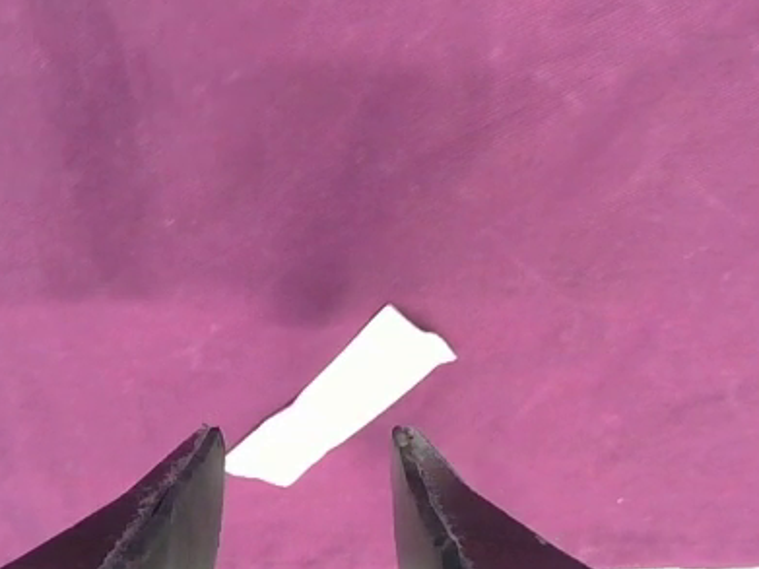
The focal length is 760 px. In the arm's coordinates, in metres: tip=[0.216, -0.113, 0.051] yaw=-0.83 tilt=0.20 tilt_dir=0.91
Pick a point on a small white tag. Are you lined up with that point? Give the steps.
Small white tag: at (387, 360)
Spot straight below the gripper: (319, 319)
Offset right in the picture ≈ 0.017 m
Offset up in the picture ≈ -0.011 m
Picture right, in the arm's axes = (cos(yaw), sin(yaw)) = (cos(-0.83), sin(-0.83)) = (0.675, -0.738)
Picture up, in the arm's axes = (-sin(yaw), cos(yaw)) = (0.738, 0.675)
Move = offset right · picture right + offset up · picture up = 0.017 · (0.675, -0.738) + (-0.011) · (0.738, 0.675) = (0.003, -0.020) m
New position = tip + move = (0.216, -0.113) + (0.003, -0.020) = (0.219, -0.133) m
Distance to move = √(0.003² + (-0.020)²) = 0.02022 m
Lined up (within 0.02 m)? 0.02022 ≥ 0.02, so no
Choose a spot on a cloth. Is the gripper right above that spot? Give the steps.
Cloth: at (98, 127)
Spot straight below the gripper: (319, 319)
Offset right in the picture ≈ -0.044 m
Offset up in the picture ≈ 0.048 m
Picture right, in the arm's axes = (cos(yaw), sin(yaw)) = (cos(-0.83), sin(-0.83)) = (0.675, -0.738)
Picture up, in the arm's axes = (-sin(yaw), cos(yaw)) = (0.738, 0.675)
Move = offset right · picture right + offset up · picture up = -0.044 · (0.675, -0.738) + 0.048 · (0.738, 0.675) = (0.006, 0.065) m
New position = tip + move = (0.216, -0.113) + (0.006, 0.065) = (0.222, -0.048) m
Distance to move = √(0.006² + 0.065²) = 0.065 m
Lined up (within 0.02 m)? 0.065 ≥ 0.02, so no
